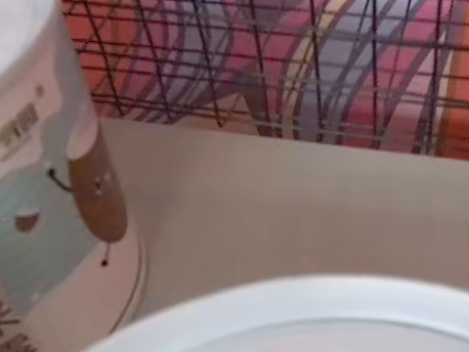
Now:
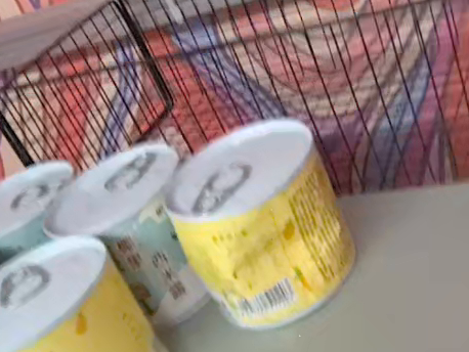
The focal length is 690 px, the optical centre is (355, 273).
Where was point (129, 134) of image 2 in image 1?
out of view
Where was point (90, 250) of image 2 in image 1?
out of view
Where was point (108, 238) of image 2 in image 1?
out of view
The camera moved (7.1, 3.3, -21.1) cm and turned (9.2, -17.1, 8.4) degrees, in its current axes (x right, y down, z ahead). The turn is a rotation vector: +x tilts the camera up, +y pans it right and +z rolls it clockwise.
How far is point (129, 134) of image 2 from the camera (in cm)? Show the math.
Same point in image 1: out of view, so can't triangulate
Estimated depth ~ 64.5 cm
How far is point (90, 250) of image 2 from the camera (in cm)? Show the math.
Same point in image 1: out of view, so can't triangulate
Estimated depth ~ 30.9 cm
